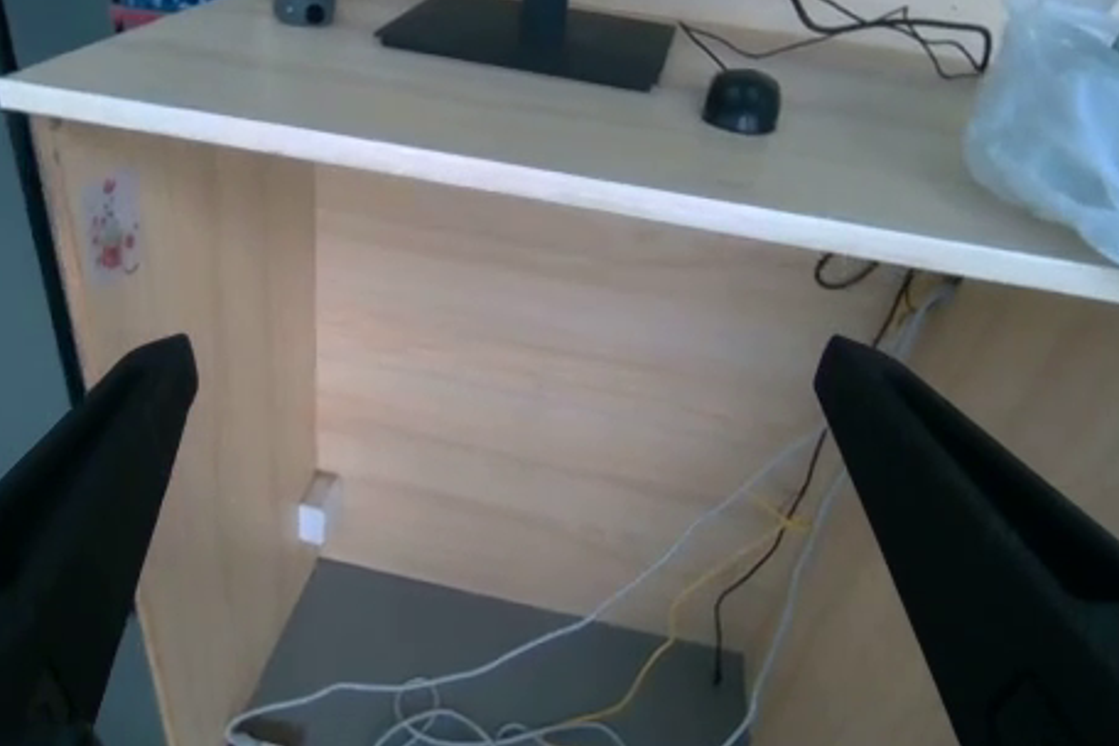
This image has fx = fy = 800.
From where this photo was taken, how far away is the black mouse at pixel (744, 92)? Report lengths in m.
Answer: 0.538 m.
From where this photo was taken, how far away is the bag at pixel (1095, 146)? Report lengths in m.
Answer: 0.404 m.
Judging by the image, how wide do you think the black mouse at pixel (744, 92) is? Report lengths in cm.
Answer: 4.9 cm.
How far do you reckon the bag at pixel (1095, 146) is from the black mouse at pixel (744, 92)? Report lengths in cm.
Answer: 20.3 cm.
